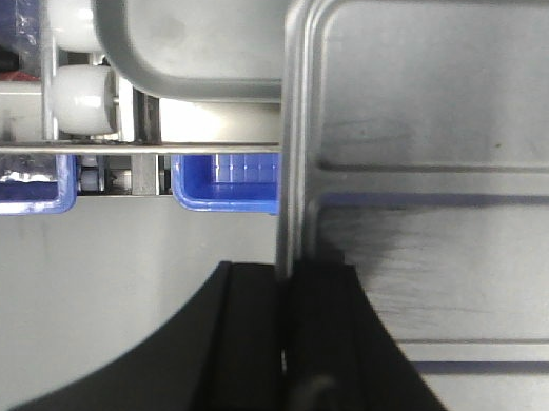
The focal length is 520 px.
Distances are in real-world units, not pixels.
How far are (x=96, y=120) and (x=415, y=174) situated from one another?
0.551 ft

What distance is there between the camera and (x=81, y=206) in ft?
3.157

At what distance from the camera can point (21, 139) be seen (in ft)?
0.882

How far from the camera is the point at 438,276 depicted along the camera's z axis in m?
0.136

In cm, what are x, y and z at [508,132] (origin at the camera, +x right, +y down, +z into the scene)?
(5.8, -1.8, 12.9)

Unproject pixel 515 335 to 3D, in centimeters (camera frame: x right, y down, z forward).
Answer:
(6.4, 3.5, 14.0)

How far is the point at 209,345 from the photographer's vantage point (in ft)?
0.263

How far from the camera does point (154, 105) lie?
254 millimetres

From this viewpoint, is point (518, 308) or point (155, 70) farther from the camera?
point (155, 70)

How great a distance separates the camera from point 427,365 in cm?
14.2

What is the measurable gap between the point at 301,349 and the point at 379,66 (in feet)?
0.238

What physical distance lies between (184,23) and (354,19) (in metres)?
0.126

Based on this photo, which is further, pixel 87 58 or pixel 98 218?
pixel 98 218

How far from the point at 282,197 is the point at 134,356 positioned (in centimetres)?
5.9

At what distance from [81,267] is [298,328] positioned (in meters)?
0.972

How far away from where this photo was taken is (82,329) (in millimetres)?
1001

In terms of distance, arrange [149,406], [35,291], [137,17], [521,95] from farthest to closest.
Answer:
[35,291], [137,17], [521,95], [149,406]

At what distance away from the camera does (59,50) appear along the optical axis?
0.808ft

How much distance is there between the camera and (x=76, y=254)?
38.71 inches

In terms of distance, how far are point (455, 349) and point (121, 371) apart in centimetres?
9.9

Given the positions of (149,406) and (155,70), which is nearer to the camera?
(149,406)

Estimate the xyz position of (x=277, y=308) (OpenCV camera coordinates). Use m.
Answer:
(0.001, 0.019, 0.099)

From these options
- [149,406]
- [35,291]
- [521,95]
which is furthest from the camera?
[35,291]
